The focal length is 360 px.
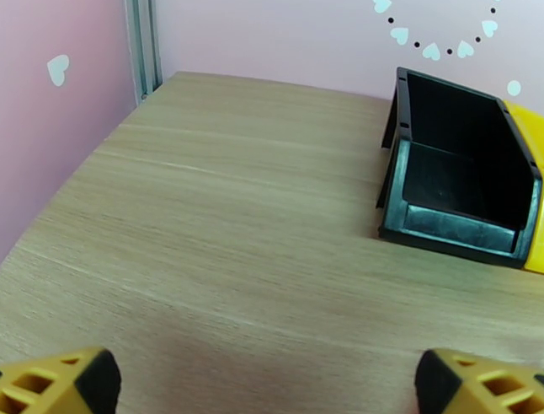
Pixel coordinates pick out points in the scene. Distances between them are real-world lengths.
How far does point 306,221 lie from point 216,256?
74mm

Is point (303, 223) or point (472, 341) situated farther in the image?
point (303, 223)

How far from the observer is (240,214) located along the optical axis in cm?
27.1

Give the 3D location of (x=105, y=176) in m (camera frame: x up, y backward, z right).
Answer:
(0.027, -0.297, -0.151)

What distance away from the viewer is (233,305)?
21.3cm

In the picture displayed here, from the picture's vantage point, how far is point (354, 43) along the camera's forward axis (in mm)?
394

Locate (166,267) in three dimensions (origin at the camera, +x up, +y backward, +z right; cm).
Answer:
(-4.1, -23.1, -7.1)

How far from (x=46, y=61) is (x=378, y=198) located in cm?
34.5

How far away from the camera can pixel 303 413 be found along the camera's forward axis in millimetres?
165

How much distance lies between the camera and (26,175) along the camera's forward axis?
29.1cm

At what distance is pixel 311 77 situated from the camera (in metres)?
0.438

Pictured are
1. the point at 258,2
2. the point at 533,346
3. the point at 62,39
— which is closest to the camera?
the point at 533,346

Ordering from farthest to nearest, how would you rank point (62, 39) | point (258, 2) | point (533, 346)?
point (258, 2), point (62, 39), point (533, 346)

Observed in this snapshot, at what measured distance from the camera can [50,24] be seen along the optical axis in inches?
10.53

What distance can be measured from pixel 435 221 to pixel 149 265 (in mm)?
196

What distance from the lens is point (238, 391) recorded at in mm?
173

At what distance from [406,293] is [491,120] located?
0.678 ft

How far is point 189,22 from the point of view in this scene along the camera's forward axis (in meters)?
0.416

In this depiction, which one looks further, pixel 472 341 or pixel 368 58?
pixel 368 58

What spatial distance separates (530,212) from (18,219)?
45.0cm

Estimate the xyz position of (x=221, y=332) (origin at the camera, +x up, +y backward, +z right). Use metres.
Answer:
(-0.074, -0.199, -0.029)

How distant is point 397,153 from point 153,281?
181 mm

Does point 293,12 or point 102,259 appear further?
point 293,12
